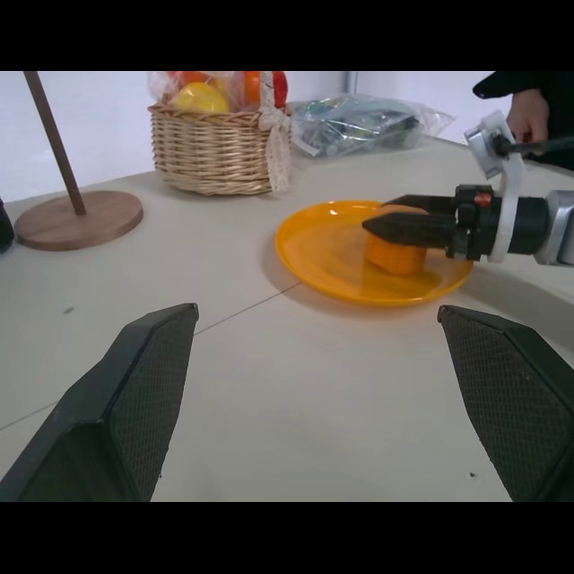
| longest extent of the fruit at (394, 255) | 5.4 centimetres. |
